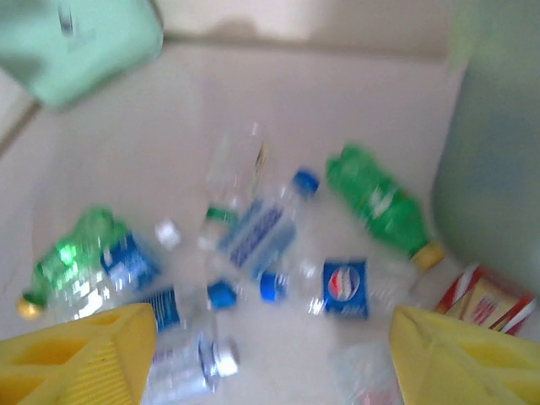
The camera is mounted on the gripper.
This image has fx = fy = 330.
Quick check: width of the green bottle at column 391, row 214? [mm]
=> About 54 millimeters, judging by the image.
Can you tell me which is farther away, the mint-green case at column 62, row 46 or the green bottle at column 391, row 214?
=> Farther: the mint-green case
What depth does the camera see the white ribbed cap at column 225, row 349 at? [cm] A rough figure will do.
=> About 33 centimeters.
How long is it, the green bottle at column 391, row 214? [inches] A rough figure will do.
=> About 6 inches.
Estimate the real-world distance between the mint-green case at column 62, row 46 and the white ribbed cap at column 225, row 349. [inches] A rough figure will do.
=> roughly 22 inches
